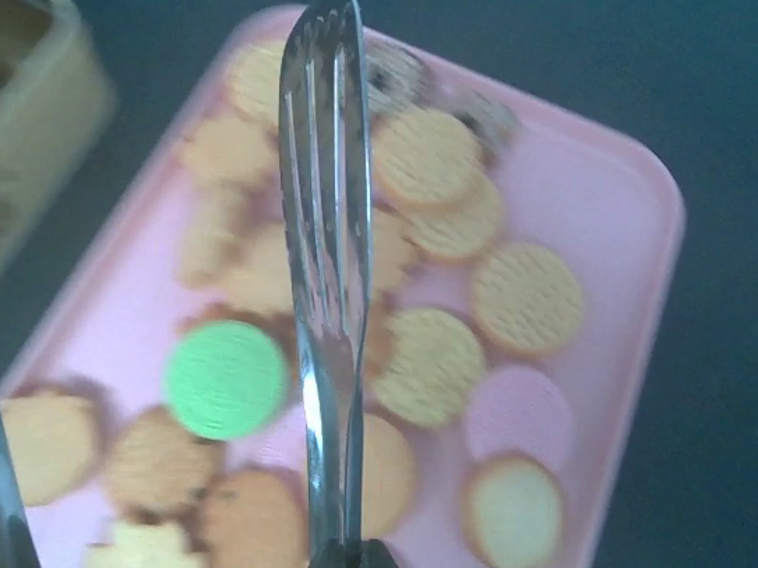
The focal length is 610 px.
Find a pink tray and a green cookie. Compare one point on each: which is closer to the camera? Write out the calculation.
Pink tray: at (602, 212), depth: about 27.4 cm
Green cookie: at (228, 367), depth: about 21.8 cm
Compare the depths: 21.8 < 27.4
Closer to the camera: green cookie
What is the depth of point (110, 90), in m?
0.286
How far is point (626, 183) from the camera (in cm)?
28.1
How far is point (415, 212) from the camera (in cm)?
25.4
